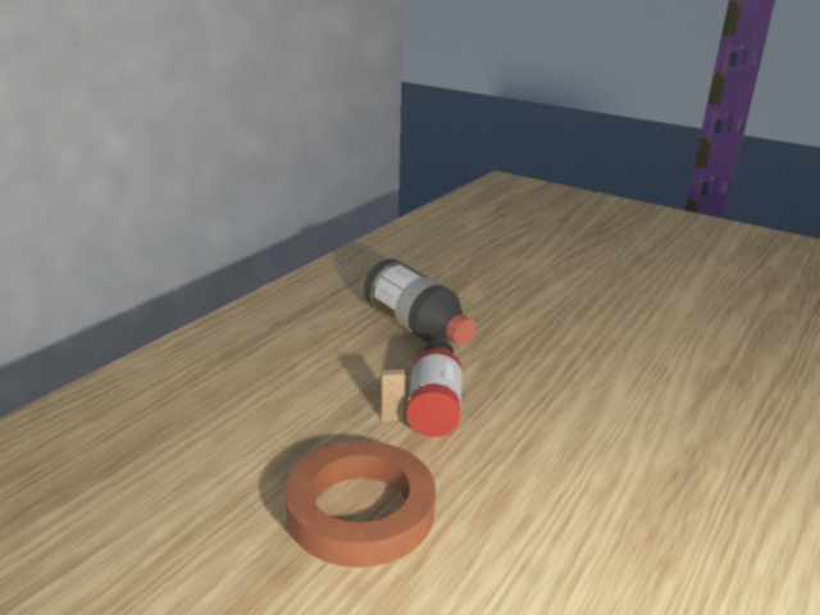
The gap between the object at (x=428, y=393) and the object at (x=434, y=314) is 2 cm.
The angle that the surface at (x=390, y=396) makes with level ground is 90°.
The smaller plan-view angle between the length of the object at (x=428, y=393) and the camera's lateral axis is 86°.
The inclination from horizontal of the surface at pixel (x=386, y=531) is 1°.
